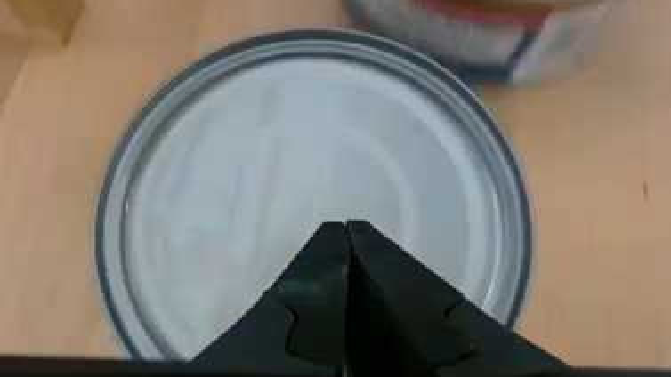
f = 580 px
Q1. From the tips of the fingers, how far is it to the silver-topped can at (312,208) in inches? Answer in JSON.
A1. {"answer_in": 0.7}

